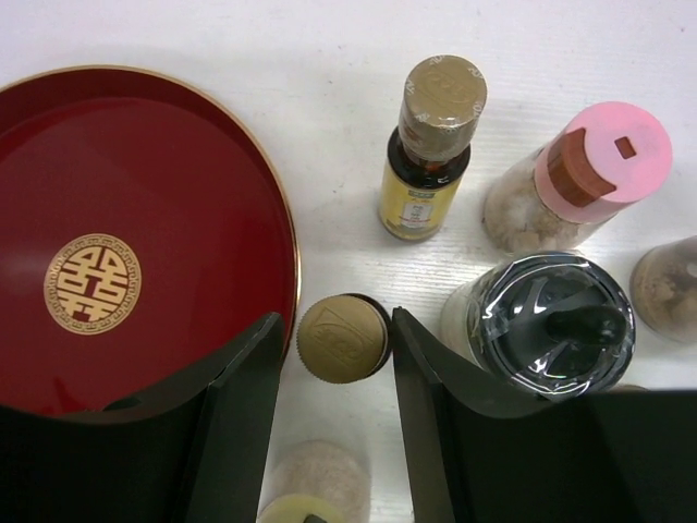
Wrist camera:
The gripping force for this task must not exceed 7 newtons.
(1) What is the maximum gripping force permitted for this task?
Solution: The maximum permitted gripping force is 7 newtons.
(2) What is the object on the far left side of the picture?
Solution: A round red tray with a gold emblem
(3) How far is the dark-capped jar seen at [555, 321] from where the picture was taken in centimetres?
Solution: The camera is 15.7 cm from the dark-capped jar seen at [555, 321].
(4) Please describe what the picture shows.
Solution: A black two-fingered gripper is positioned around a gold-capped bottle on a white surface, with a red tray to the left and several other bottles and shakers nearby.
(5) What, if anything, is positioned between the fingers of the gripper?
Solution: A gold-capped bottle
